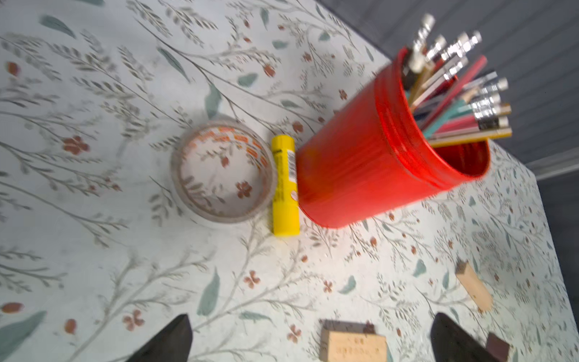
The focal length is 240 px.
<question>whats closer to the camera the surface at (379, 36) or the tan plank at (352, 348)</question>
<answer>the tan plank at (352, 348)</answer>
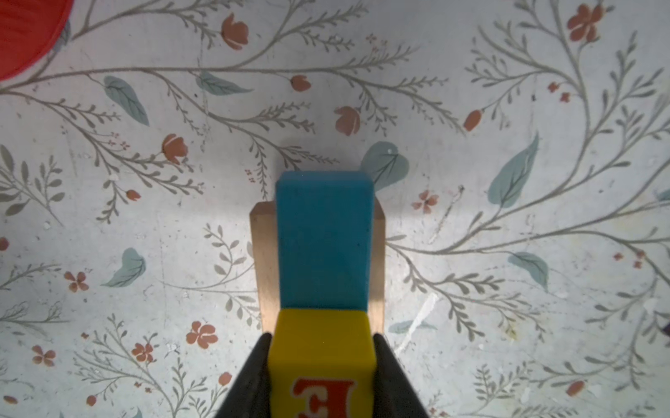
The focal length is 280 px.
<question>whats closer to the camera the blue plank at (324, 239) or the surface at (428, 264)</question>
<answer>the blue plank at (324, 239)</answer>
